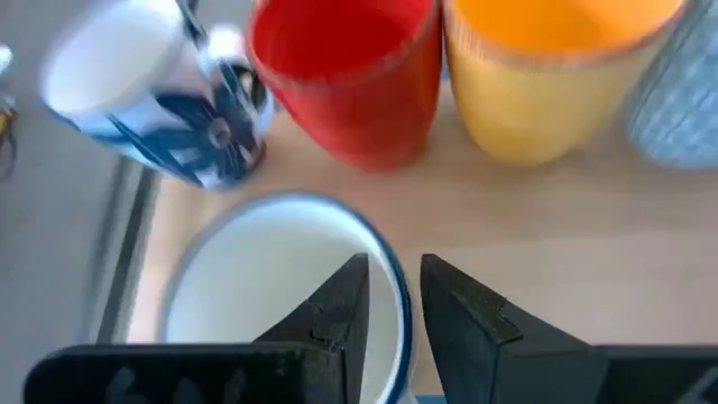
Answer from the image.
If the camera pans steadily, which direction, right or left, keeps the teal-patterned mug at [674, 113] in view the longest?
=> right
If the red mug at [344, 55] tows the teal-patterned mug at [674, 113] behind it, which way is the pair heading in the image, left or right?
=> left
